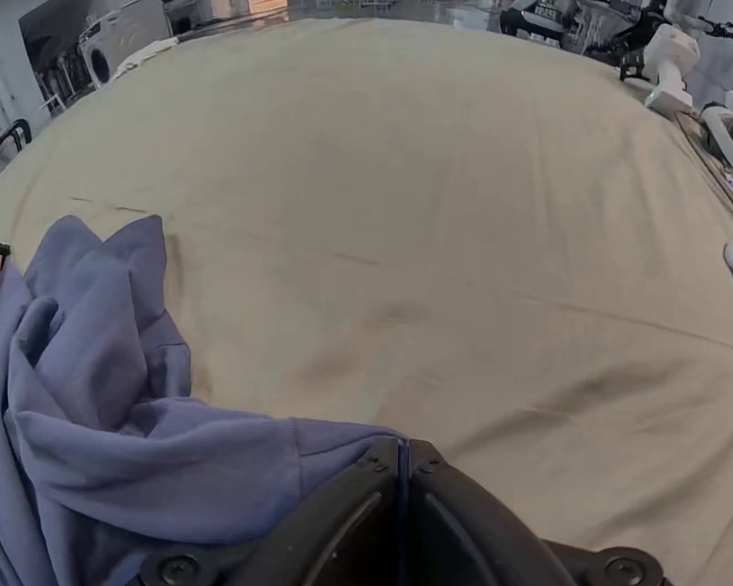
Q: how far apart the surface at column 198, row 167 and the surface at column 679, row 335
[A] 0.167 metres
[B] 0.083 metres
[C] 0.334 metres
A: C
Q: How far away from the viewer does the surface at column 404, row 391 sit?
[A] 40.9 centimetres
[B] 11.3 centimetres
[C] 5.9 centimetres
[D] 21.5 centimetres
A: B
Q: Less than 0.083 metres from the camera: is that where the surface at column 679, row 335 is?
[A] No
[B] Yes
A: A
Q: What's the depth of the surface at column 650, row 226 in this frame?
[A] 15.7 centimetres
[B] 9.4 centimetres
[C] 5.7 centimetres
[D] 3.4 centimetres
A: A
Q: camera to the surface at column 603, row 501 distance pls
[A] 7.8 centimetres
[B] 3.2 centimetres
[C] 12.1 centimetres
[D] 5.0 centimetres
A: A
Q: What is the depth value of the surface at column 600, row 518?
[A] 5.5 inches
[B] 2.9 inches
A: B
